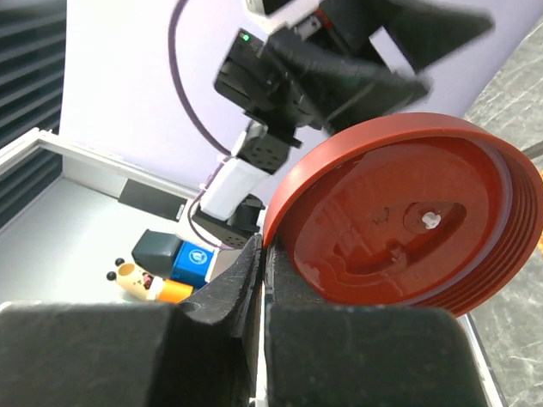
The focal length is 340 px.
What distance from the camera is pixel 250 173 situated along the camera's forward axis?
446 millimetres

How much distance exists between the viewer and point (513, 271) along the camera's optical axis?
0.151 metres

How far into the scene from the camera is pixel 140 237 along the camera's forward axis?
3599 mm

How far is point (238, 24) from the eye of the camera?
656 millimetres

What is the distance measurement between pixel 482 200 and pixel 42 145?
1.074 metres

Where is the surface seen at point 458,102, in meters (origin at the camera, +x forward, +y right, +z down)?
(0.713, 0.404, -0.218)

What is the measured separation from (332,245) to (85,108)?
0.892 metres

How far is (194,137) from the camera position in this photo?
83.7 cm

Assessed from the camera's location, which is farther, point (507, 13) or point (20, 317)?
point (507, 13)

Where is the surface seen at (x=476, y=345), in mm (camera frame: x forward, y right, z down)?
(474, 294, 204)

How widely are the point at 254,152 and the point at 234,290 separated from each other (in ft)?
1.081

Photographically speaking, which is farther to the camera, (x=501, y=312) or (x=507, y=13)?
(x=507, y=13)

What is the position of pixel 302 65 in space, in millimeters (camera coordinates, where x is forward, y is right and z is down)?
(245, 23, -101)

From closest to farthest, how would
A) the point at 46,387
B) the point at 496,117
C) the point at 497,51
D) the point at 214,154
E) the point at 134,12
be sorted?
the point at 46,387, the point at 496,117, the point at 497,51, the point at 134,12, the point at 214,154

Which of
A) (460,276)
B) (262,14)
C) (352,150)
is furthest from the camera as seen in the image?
(262,14)

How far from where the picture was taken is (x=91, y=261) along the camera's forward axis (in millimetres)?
3631

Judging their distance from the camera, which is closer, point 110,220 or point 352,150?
point 352,150

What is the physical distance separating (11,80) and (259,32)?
11.545 feet

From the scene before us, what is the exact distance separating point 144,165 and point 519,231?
90.5 cm

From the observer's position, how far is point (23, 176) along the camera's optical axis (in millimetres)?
3738

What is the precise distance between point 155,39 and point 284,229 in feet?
2.348

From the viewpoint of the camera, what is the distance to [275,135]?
1.232ft

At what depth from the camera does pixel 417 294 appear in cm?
17.4
